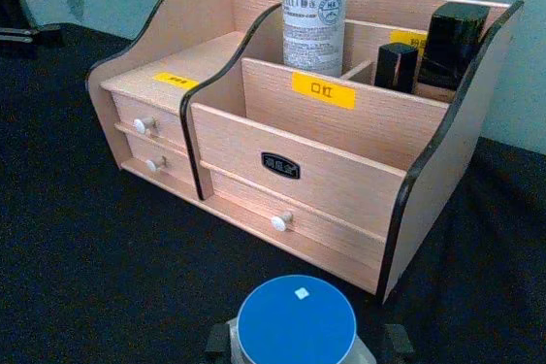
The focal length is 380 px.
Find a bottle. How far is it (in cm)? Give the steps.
Pixel: (314, 6)
Edges: (283, 27), (343, 29)
Span in the image = sqrt((343 - 283)^2 + (29 - 27)^2) = 60 px
Real span: about 4.2 cm
Distance from the camera = focal length * real span / span in the image = 380 * 4.2 / 60 = 26.6 cm
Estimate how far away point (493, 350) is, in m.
0.21
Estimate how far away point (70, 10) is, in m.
0.76
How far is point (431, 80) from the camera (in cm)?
23.6
